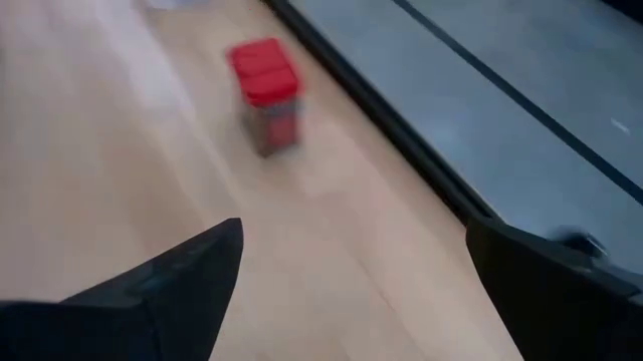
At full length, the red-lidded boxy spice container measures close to 9 centimeters.
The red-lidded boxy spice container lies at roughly 25 centimeters from the camera.
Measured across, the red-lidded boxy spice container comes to 4 centimeters.
